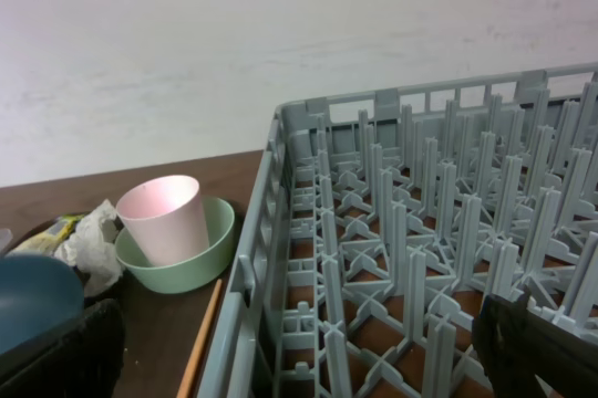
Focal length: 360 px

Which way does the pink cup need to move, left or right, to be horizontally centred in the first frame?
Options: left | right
right

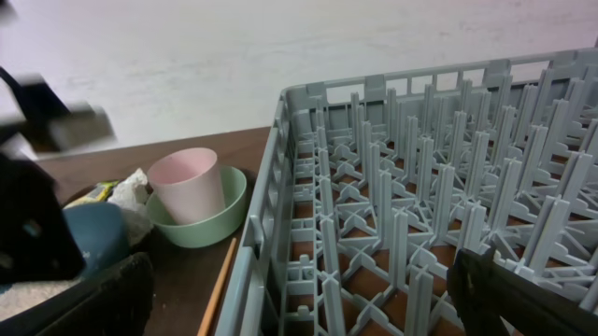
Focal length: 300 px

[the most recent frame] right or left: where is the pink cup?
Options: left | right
left

